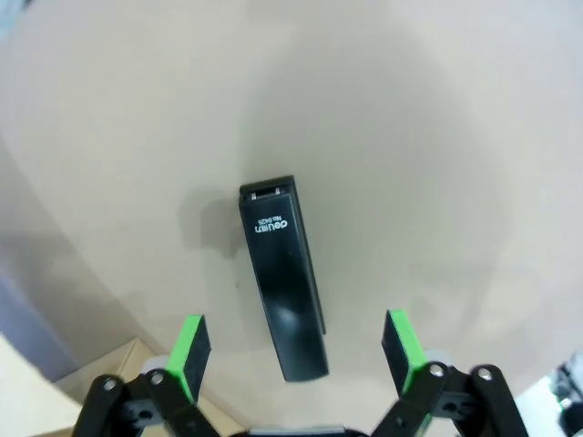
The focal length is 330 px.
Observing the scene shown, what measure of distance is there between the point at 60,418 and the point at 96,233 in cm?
13.4

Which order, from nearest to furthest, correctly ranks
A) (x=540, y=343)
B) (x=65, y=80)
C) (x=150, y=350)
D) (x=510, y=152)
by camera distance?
(x=65, y=80) < (x=510, y=152) < (x=150, y=350) < (x=540, y=343)

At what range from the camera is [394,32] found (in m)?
0.16

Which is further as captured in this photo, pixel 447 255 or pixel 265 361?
pixel 265 361

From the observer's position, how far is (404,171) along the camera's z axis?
0.19 metres

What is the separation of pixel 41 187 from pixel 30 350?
0.19 metres

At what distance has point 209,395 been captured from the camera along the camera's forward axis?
0.26m

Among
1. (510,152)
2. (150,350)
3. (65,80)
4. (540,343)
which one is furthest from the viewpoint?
(540,343)

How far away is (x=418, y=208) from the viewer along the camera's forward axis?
7.94 inches

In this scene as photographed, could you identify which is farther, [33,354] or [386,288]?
[33,354]

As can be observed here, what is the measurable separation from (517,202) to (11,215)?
1.258 feet

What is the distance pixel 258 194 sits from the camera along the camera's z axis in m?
0.17

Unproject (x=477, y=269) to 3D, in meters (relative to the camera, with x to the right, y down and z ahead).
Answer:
(0.141, 0.034, 0.222)

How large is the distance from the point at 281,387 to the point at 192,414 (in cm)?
20.0

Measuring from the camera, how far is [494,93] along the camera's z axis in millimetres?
174

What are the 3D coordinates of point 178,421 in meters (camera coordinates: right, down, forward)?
(-0.031, 0.053, 0.075)

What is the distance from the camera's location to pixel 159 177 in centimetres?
18.7

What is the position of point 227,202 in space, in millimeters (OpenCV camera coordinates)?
(-39, -14, 195)

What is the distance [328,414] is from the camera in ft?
0.91

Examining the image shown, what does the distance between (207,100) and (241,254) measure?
3.81 inches

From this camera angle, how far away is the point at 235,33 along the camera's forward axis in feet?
0.52

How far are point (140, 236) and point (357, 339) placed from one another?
0.17 m

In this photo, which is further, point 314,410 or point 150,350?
point 314,410
